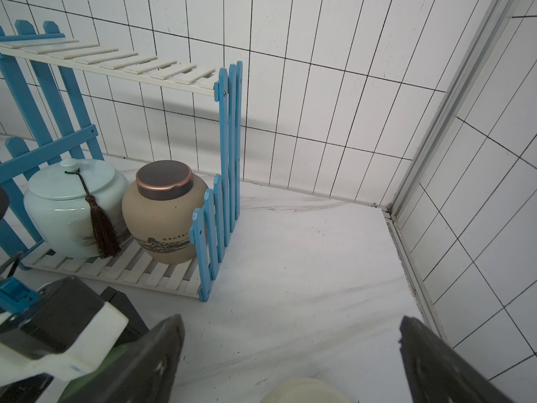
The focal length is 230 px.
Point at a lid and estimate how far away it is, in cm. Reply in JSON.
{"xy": [54, 185], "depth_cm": 30.6}
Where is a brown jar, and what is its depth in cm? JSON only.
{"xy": [162, 199], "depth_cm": 30.4}
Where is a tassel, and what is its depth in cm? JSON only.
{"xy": [106, 238], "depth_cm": 33.1}
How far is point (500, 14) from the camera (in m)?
0.40
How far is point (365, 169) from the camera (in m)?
0.62
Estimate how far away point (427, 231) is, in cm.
53.5
